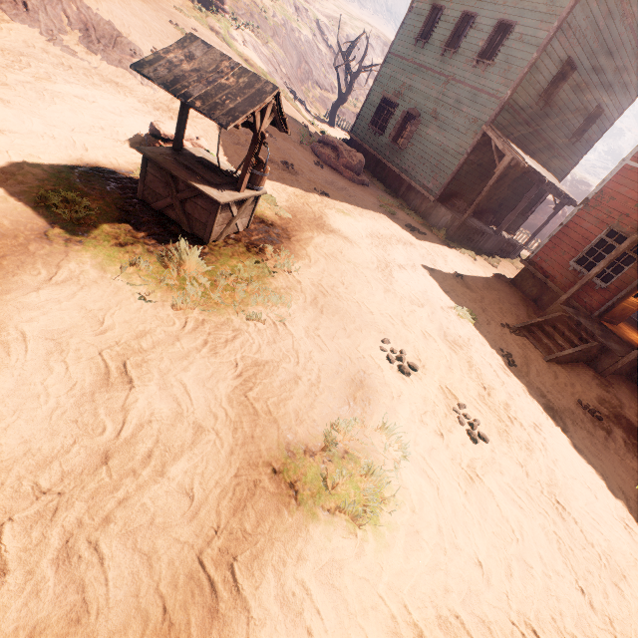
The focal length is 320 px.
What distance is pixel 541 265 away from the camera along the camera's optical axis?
39.1 feet

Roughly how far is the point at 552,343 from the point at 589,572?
6375mm

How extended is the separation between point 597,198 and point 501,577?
12583 millimetres

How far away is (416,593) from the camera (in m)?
2.62

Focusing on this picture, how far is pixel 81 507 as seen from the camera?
2.12 m

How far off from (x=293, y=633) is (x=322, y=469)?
1.17m

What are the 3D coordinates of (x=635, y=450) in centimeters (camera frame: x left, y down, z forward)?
(-635, 263, 640)

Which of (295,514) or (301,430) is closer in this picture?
(295,514)

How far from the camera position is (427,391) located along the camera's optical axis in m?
4.73

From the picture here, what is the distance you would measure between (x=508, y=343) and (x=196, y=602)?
808 centimetres

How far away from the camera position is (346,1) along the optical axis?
65.5m

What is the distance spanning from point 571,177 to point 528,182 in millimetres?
62317

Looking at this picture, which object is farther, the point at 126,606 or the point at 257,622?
the point at 257,622

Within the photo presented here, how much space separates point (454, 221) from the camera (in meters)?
13.3

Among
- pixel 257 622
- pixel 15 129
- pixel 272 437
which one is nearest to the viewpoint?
pixel 257 622

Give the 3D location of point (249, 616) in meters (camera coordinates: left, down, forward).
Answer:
(0.45, 1.91, 2.05)

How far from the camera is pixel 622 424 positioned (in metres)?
6.99

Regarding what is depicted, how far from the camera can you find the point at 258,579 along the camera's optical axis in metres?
2.21

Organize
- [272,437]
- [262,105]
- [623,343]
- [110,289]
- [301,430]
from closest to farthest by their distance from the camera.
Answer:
[272,437], [301,430], [110,289], [262,105], [623,343]

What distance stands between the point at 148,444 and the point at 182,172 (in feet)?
12.8

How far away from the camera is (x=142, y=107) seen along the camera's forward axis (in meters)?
8.59

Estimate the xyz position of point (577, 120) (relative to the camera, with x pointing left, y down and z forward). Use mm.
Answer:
(-11543, -8874, 14234)

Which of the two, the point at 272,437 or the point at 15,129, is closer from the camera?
the point at 272,437
